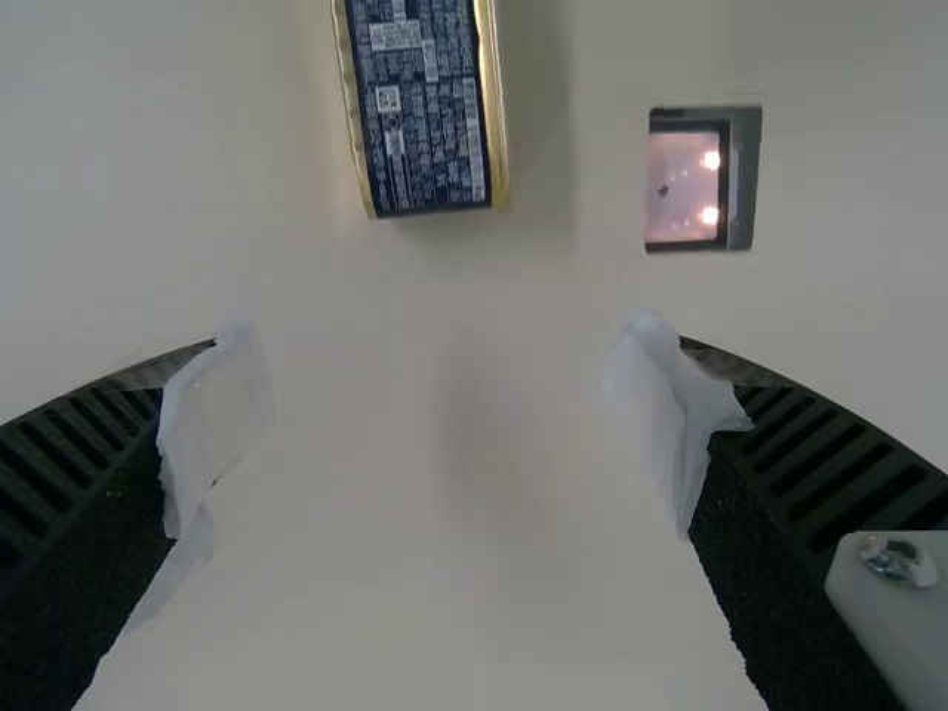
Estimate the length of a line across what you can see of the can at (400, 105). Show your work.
Real span ≈ 4.8 cm
Endpoints: (346, 110), (501, 96)
Apparent span = √((501 - 346)² + (110 - 96)²) = 156 px
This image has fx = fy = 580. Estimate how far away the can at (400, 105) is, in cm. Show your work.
Distance from the camera = focal length · real span / apparent span = 580 · 4.8 / 156 = 17.8 cm
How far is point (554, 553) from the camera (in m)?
0.286
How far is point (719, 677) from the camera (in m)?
0.319
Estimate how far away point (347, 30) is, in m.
0.172
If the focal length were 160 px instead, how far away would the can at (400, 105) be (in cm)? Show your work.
Distance from the camera = focal length · real span / apparent span = 160 · 4.8 / 156 = 4.9 cm
